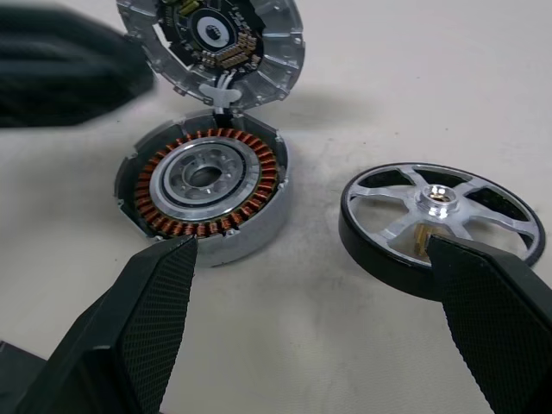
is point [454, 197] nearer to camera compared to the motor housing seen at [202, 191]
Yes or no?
yes
